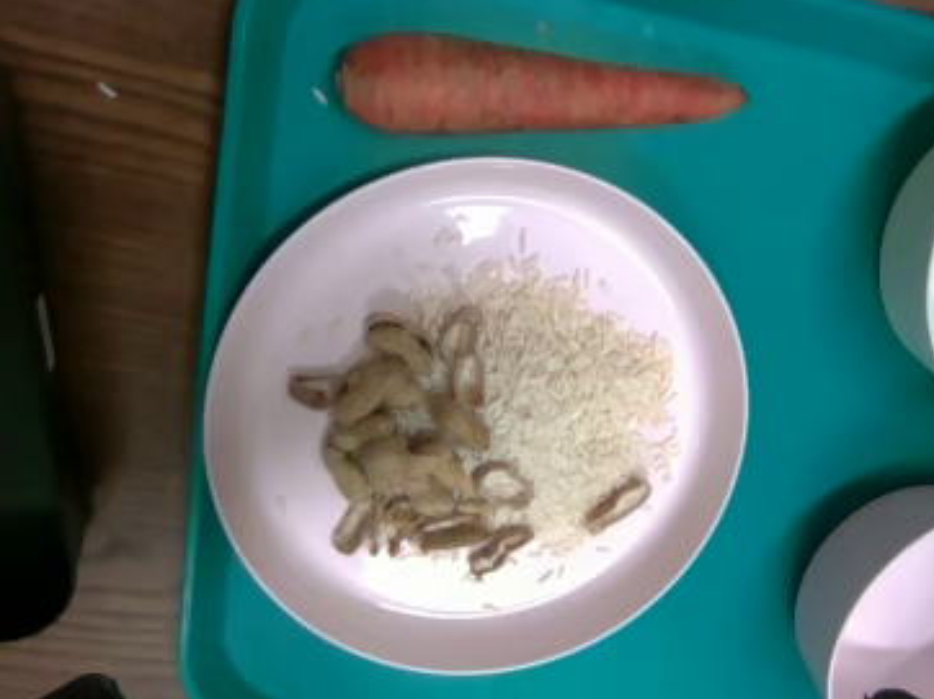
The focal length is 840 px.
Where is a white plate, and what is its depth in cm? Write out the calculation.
Pixel: (460, 212)
Edge pixels: (205, 415), (744, 415)
Span in pixels = 744 - 205 = 539 px
Actual span ≈ 18.5 cm
Distance = focal length * actual span / span in pixels = 840 * 18.5 / 539 = 28.8 cm
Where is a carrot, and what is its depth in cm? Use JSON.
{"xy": [427, 83], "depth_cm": 24.0}
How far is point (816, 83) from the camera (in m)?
0.28
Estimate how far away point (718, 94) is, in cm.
26.6
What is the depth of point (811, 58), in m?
0.28
